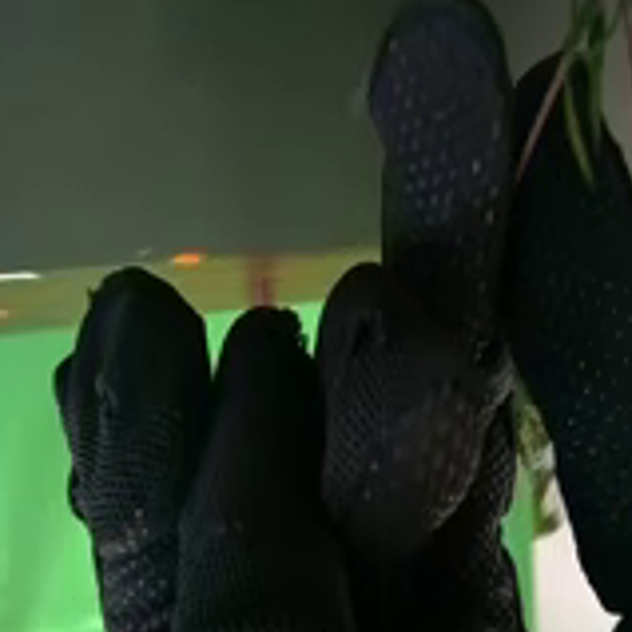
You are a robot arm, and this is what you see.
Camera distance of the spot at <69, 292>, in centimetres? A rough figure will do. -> 29 centimetres.
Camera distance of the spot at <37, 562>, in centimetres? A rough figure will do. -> 104 centimetres.
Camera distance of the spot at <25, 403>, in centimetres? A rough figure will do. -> 106 centimetres.
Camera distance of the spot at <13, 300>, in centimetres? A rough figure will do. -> 28 centimetres.
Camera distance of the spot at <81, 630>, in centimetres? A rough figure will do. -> 104 centimetres.
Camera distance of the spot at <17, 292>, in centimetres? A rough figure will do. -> 27 centimetres.
